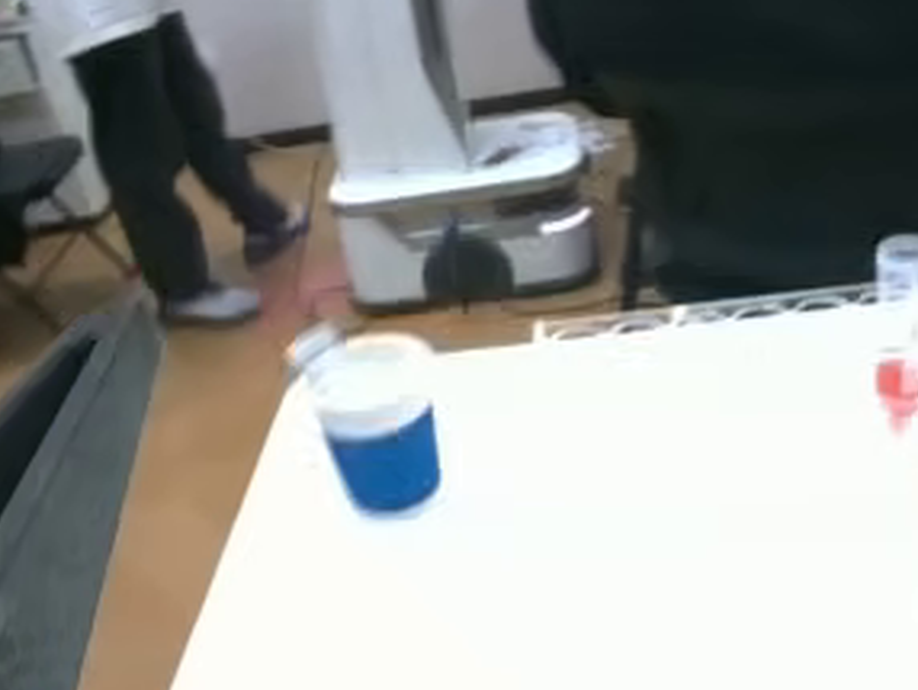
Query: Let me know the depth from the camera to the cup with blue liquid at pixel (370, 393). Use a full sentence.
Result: From the look of it, the cup with blue liquid at pixel (370, 393) is 61.5 cm from the camera.
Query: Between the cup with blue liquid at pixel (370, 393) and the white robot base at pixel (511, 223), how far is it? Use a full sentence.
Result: A straight line from the white robot base at pixel (511, 223) to the cup with blue liquid at pixel (370, 393) would be 172.4 cm long.
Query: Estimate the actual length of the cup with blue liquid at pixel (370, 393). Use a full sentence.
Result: Along its longest axis, the cup with blue liquid at pixel (370, 393) measures 10.3 cm.
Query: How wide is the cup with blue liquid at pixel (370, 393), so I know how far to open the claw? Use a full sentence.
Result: For the cup with blue liquid at pixel (370, 393), the width is 6.4 cm.
